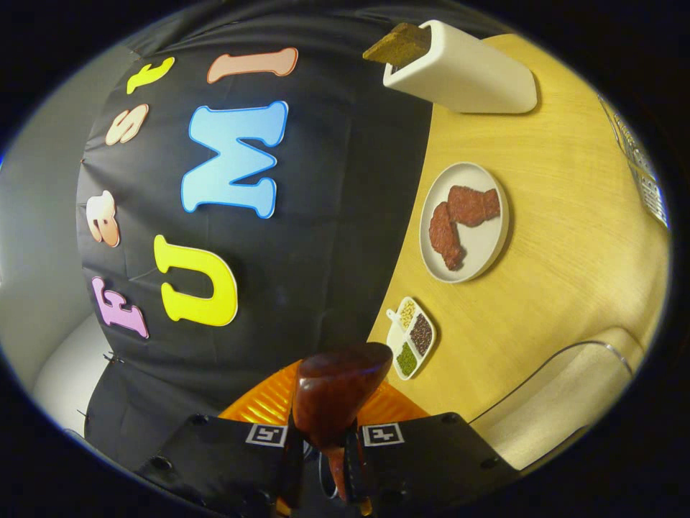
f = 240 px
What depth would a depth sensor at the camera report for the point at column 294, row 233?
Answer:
59.7cm
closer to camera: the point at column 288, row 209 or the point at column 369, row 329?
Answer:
The point at column 288, row 209
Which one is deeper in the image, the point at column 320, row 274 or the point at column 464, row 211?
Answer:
The point at column 320, row 274
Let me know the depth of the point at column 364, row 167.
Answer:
56.1cm
